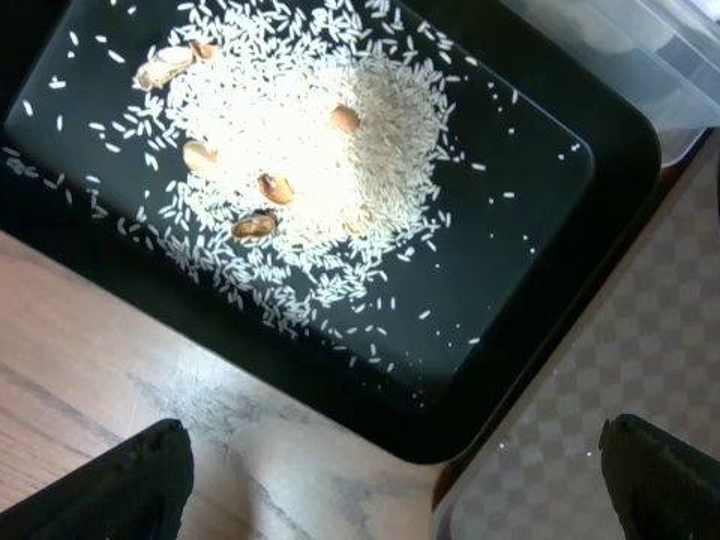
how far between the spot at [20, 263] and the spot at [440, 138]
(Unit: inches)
8 inches.
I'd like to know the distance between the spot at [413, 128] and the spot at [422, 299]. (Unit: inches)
3 inches.
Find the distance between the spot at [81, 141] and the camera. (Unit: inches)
9 inches.
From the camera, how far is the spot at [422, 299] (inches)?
10 inches.
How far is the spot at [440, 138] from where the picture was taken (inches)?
9 inches.
